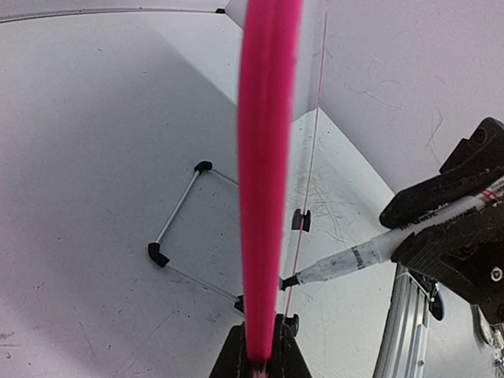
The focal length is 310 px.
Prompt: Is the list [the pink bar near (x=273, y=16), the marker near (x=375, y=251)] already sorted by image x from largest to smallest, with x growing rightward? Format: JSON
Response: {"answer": "no"}

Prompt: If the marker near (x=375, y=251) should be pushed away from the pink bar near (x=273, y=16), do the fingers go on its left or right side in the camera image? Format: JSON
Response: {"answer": "left"}

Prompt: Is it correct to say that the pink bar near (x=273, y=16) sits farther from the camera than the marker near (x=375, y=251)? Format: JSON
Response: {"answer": "no"}

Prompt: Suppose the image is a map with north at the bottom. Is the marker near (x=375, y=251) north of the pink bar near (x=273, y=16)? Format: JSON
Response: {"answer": "yes"}

